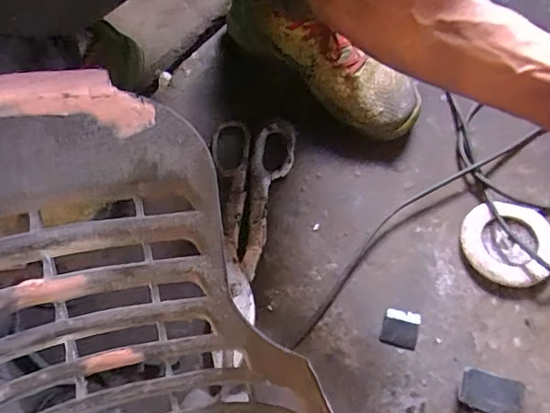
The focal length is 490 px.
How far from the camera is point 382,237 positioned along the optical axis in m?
0.52

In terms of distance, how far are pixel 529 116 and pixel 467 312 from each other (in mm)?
213

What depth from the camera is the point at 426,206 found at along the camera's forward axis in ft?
1.74

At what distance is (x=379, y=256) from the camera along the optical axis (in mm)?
516

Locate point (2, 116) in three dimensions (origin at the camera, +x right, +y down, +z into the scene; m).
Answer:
(-0.133, -0.043, 0.238)

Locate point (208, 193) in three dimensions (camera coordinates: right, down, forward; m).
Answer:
(-0.038, -0.007, 0.279)

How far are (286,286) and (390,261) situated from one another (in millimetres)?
112

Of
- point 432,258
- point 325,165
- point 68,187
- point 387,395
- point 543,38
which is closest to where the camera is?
point 68,187

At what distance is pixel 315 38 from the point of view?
1.707ft

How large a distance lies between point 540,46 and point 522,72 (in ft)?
0.07

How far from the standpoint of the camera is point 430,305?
48.8cm

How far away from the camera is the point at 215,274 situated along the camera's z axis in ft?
0.98

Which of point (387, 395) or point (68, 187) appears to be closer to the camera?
point (68, 187)

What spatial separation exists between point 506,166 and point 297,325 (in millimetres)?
304

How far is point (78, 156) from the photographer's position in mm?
259

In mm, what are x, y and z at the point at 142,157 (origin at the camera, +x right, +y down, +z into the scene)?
(-72, -26, 265)

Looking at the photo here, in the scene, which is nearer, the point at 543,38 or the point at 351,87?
the point at 543,38

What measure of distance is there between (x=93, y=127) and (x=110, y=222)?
0.183 ft

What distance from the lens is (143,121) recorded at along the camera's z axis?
0.26m

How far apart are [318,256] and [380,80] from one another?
0.682 ft

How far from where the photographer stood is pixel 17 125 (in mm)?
242

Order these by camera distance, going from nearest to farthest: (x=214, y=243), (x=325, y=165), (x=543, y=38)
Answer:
(x=214, y=243), (x=543, y=38), (x=325, y=165)

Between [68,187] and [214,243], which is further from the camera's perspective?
[214,243]
